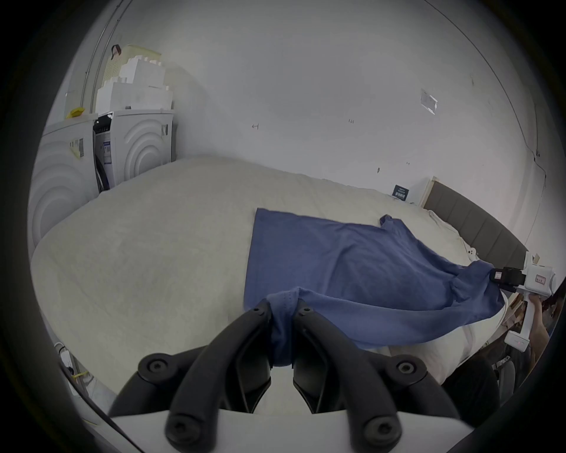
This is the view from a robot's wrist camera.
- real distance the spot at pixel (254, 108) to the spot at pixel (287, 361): 125.1 cm
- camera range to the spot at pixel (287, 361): 8.2 cm
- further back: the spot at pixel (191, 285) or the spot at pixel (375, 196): the spot at pixel (375, 196)
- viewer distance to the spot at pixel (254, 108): 94.1 cm
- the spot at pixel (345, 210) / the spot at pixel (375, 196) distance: 53.6 cm
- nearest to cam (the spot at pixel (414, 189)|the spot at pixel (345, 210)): the spot at pixel (345, 210)
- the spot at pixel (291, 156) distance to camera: 111.7 cm
